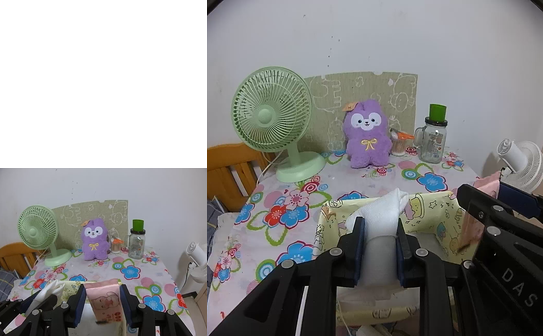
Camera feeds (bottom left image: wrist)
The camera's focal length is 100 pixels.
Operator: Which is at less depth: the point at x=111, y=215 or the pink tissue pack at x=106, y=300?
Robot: pink tissue pack at x=106, y=300
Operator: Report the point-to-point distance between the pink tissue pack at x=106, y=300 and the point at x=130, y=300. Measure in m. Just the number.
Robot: 0.039
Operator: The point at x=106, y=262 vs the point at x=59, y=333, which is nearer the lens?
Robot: point at x=59, y=333
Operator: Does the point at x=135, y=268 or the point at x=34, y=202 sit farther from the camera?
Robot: point at x=34, y=202
